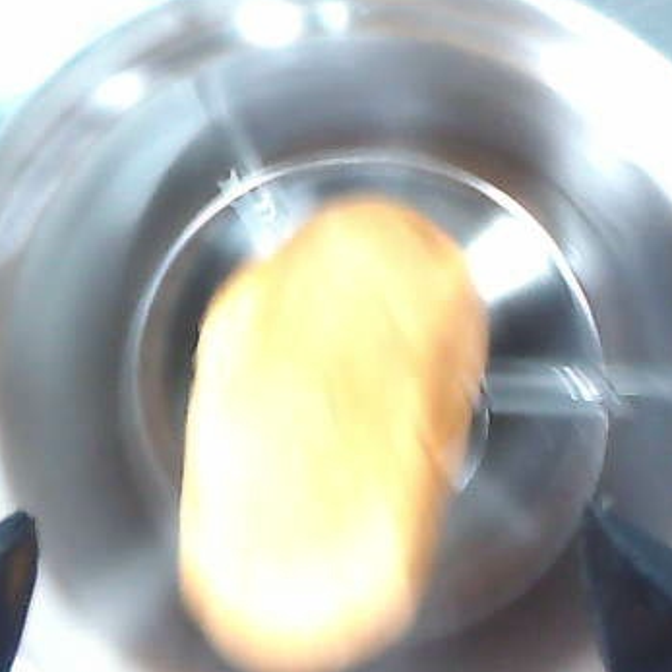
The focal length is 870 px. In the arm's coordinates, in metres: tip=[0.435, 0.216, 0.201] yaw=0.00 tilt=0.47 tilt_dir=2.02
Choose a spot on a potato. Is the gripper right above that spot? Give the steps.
Potato: at (332, 428)
Spot straight below the gripper: (348, 505)
Error right in the picture: about -0.003 m
Error up in the picture: about 0.014 m
Picture right, in the arm's axes = (cos(yaw), sin(yaw)) = (cos(0.00), sin(0.00)) = (1.000, 0.000)
Picture up, in the arm's axes = (-sin(yaw), cos(yaw)) = (0.000, 1.000)
Move = error right * picture right + error up * picture up = -0.003 * (1.000, 0.000) + 0.014 * (0.000, 1.000) = (-0.003, 0.014) m
Target = tip + move = (0.435, 0.216) + (-0.003, 0.014) = (0.432, 0.230) m
Length of the move = sqrt((-0.003)^2 + 0.014^2) = 0.014 m
Lined up (within 0.02 m)? 0.014 < 0.02, so yes
